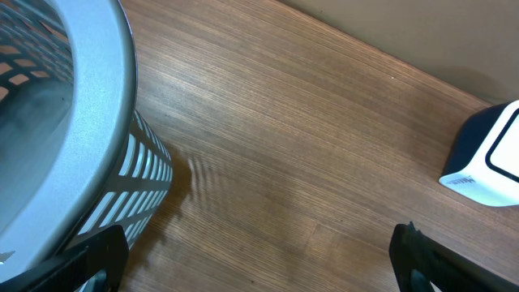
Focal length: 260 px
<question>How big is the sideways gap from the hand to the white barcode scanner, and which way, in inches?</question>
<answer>right 10.8</answer>
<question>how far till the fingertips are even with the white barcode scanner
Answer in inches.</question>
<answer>8.0</answer>
